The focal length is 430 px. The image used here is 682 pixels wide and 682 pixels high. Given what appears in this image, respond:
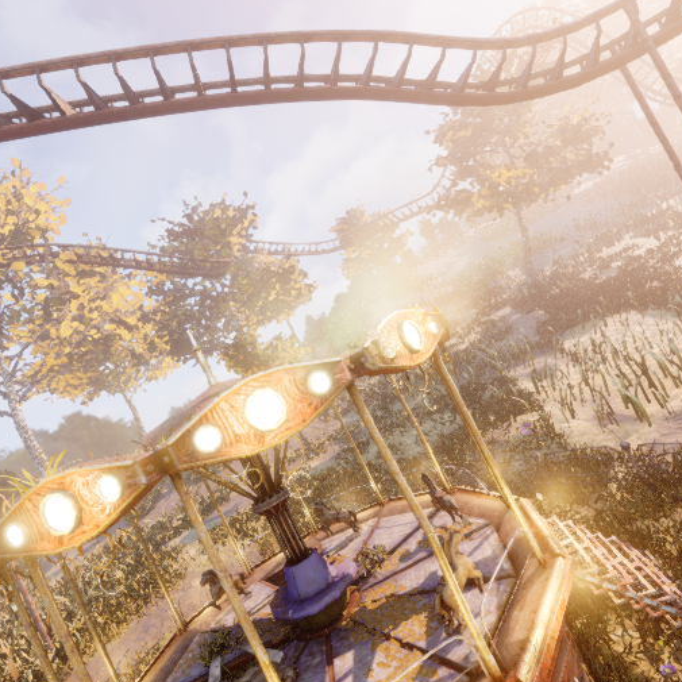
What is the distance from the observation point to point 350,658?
5768mm

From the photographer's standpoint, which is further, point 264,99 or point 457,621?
point 264,99

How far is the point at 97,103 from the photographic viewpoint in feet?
36.6

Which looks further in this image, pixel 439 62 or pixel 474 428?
pixel 439 62

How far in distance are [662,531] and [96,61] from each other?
50.6ft

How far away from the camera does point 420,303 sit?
45.4m

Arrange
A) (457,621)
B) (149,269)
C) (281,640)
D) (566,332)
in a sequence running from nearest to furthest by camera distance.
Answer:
(457,621), (281,640), (566,332), (149,269)

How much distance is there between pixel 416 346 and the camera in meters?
5.02

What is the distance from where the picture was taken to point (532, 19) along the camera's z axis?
6527 cm

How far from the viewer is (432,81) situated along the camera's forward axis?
1245 cm

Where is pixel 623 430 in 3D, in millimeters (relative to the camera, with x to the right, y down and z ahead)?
(6748, 2189, 10850)

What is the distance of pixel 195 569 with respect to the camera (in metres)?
13.6

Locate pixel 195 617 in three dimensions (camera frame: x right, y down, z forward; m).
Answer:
(-3.27, 6.21, 9.12)

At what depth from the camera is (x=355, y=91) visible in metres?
12.3

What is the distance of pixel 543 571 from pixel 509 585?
0.48 metres

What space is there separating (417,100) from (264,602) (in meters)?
13.4

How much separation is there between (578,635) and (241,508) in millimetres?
15052

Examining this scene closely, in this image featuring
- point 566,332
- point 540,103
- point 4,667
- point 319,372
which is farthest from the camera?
point 540,103

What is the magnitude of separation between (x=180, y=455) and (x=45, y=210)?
172ft

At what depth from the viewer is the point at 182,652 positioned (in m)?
8.01

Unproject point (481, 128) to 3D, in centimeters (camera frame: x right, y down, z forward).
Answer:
(936, -1424, 3091)

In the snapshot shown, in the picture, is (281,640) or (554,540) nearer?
(554,540)

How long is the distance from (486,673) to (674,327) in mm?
19270
